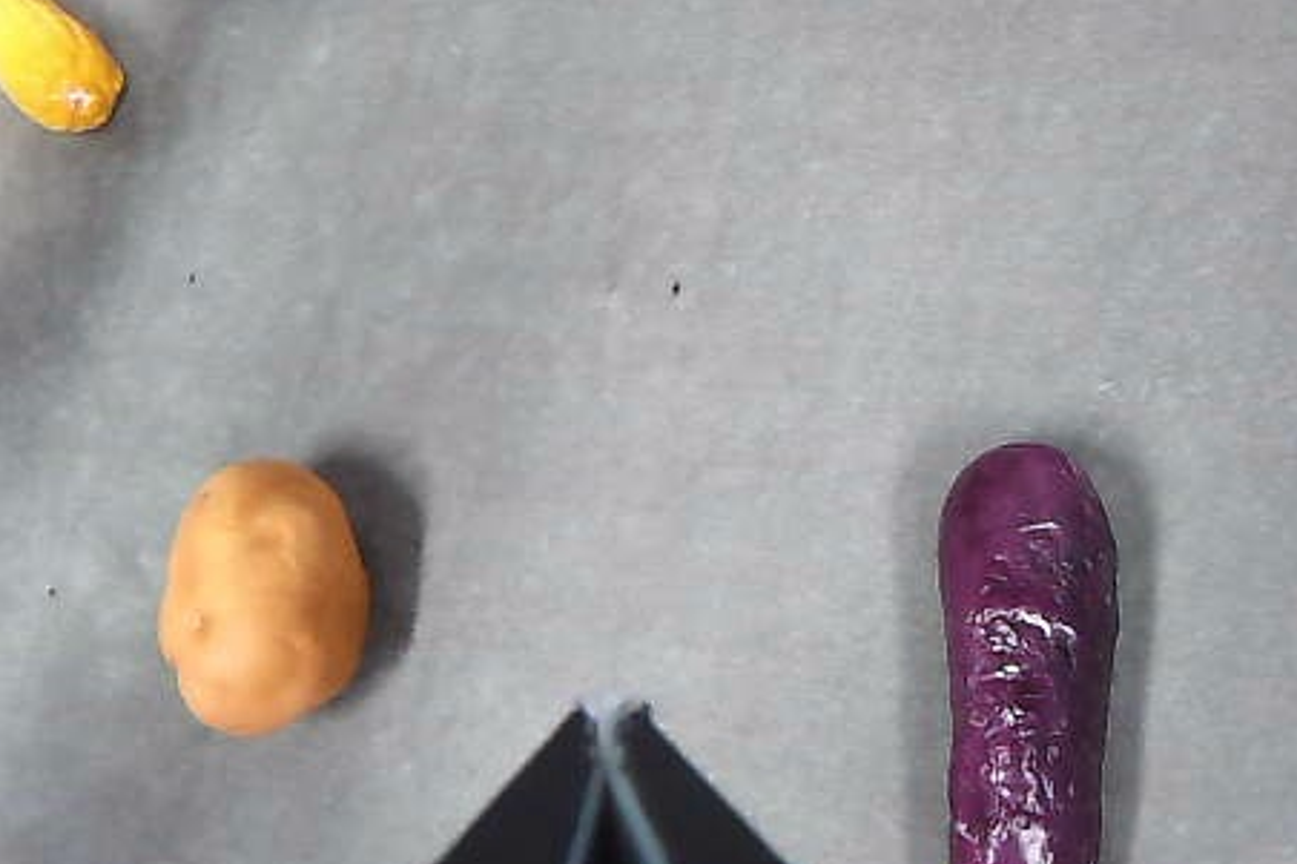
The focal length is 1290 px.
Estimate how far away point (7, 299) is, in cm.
56.8
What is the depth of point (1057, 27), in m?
0.400
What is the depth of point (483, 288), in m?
0.464
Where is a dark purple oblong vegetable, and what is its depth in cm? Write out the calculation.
Pixel: (1025, 713)
Opposite edges: (951, 721), (1106, 721)
Apparent span = 1106 - 951 = 155 px
Physical span ≈ 3.7 cm
Distance from the camera = focal length * physical span / apparent span = 1290 * 3.7 / 155 = 30.8 cm
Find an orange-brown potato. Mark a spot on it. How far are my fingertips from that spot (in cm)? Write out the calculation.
Where the fingertips would meet: pixel (616, 738), depth ≈ 13.4 cm
Orange-brown potato: pixel (265, 598), depth ≈ 39.9 cm
Forward = object depth - fingertip depth = 39.9 - 13.4 = 26.5 cm
Right of the fingertips ≈ -10.8 cm
Down from the fingertips ≈ 0.8 cm
Distance = sqrt(forward^2 + right^2 + down^2) = sqrt(26.5^2 + (-10.8)^2 + 0.8^2) = 28.6 cm
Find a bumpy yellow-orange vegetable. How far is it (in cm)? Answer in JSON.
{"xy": [35, 44], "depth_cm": 55.0}
